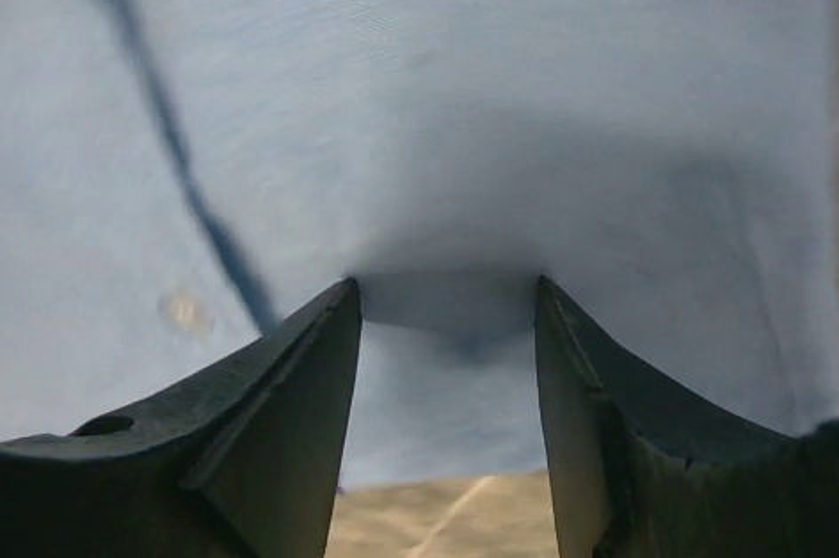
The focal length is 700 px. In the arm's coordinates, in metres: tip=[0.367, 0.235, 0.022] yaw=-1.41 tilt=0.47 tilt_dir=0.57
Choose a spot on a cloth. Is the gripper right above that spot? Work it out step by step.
Cloth: at (239, 48)
Where the gripper would land: (454, 278)
Gap right in the picture ≈ -0.043 m
Gap up in the picture ≈ 0.051 m
Picture right, in the arm's axes = (cos(yaw), sin(yaw)) = (cos(-1.41), sin(-1.41)) = (0.160, -0.987)
Picture up, in the arm's axes = (-sin(yaw), cos(yaw)) = (0.987, 0.160)
Move = gap right × picture right + gap up × picture up = -0.043 × (0.160, -0.987) + 0.051 × (0.987, 0.160) = (0.043, 0.051) m
Goal = tip + move = (0.367, 0.235) + (0.043, 0.051) = (0.410, 0.286) m
Length of the move = √(0.043² + 0.051²) = 0.067 m
Lined up (within 0.02 m)? 0.067 ≥ 0.02, so no
